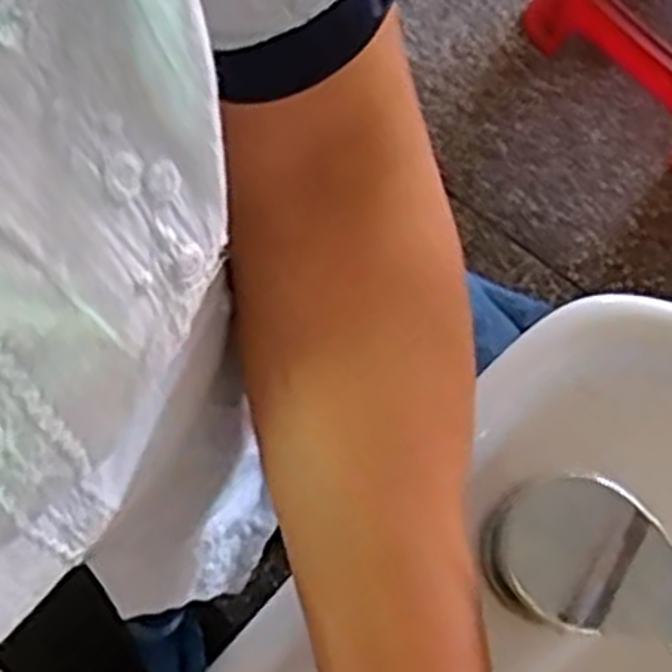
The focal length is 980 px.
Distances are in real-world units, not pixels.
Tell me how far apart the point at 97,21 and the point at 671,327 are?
273mm

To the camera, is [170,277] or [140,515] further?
[140,515]

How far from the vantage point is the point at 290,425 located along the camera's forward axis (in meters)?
0.313

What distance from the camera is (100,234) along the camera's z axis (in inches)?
7.69

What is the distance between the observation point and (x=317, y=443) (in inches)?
12.21

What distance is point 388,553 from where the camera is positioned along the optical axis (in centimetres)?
31.2

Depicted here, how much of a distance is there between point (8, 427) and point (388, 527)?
0.140 meters

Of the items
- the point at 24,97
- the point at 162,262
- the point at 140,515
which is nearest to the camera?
the point at 24,97

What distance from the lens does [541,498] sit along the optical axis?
1.112 feet

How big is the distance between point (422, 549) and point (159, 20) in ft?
0.630

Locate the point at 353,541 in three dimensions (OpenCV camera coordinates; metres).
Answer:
(0.006, 0.062, 0.316)

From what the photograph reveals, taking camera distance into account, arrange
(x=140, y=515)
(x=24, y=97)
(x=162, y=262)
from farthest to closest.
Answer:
(x=140, y=515) > (x=162, y=262) > (x=24, y=97)

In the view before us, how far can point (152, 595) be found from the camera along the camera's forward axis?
34.7 cm

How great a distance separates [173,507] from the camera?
34.0 cm

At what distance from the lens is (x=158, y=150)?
7.80 inches

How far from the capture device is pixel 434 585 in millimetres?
315

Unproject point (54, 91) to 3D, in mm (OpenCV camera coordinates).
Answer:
(-51, -45, 178)

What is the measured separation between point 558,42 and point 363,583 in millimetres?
1031

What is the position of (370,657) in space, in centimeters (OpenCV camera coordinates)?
(1.2, 9.9, 32.3)

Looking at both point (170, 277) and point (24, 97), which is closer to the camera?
point (24, 97)

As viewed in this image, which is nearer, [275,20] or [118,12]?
[118,12]

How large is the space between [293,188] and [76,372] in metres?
0.104

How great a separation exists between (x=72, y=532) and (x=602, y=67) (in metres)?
1.167
